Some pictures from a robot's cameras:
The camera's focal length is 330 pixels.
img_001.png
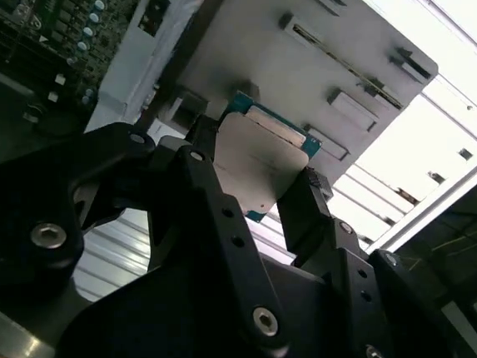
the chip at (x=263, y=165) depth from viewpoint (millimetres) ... 151
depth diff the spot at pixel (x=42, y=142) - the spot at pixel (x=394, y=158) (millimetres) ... -98
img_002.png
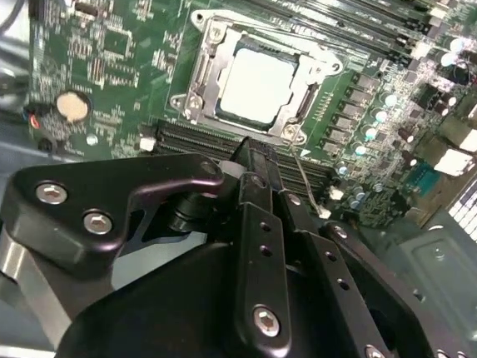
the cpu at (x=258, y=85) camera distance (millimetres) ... 218
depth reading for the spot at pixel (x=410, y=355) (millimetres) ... 87
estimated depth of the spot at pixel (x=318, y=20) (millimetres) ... 204
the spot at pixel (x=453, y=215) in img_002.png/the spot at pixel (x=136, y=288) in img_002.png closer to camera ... spot at pixel (x=136, y=288) in img_002.png
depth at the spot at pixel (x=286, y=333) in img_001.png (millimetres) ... 63
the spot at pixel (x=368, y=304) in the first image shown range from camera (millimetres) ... 84
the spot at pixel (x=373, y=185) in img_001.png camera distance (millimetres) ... 404
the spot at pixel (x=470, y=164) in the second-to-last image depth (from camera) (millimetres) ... 387
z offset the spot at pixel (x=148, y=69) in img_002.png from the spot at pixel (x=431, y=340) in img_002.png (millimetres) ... 130
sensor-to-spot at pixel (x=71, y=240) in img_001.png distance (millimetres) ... 65
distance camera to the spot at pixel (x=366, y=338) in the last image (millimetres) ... 71
